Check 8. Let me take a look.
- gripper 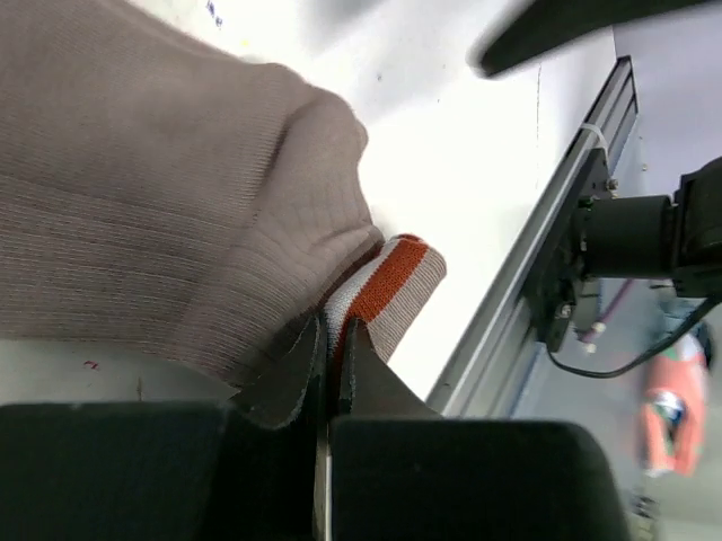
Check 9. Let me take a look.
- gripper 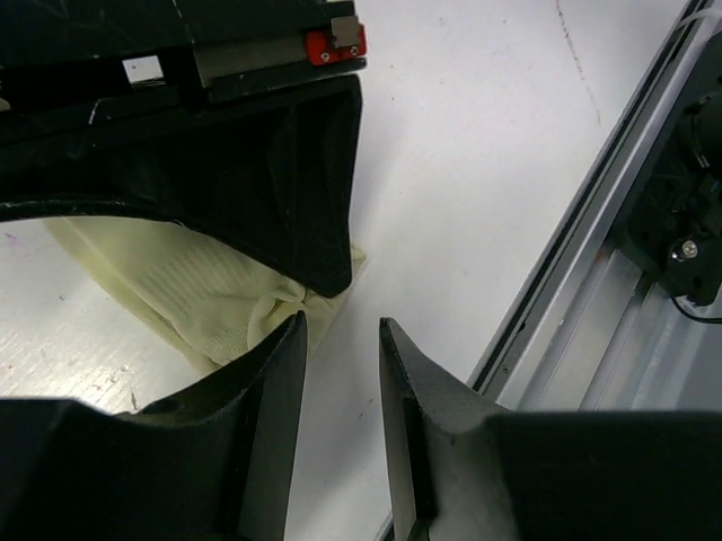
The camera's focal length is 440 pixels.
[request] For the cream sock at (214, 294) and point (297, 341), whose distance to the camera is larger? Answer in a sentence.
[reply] The cream sock at (214, 294) is deeper.
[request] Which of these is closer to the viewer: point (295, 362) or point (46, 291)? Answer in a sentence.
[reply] Point (295, 362) sits closer.
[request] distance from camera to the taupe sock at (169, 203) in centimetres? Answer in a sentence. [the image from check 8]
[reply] It's 11.6 cm away.
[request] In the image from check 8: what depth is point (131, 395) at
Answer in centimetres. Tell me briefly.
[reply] Estimated at 11.4 cm.
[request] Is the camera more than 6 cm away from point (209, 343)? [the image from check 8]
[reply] Yes.
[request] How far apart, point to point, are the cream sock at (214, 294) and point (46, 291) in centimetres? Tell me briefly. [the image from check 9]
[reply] About 6.3 cm apart.
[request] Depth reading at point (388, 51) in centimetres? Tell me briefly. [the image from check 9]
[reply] Approximately 23.0 cm.
